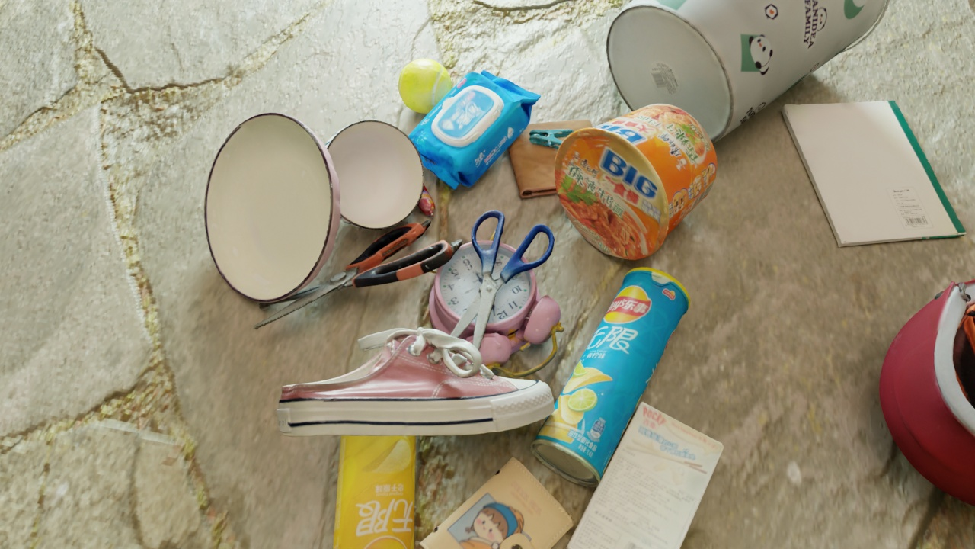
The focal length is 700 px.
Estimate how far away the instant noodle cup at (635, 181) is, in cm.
74.8
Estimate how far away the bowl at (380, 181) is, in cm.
77.0
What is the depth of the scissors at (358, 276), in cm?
71.7
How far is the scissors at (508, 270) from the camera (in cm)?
67.9
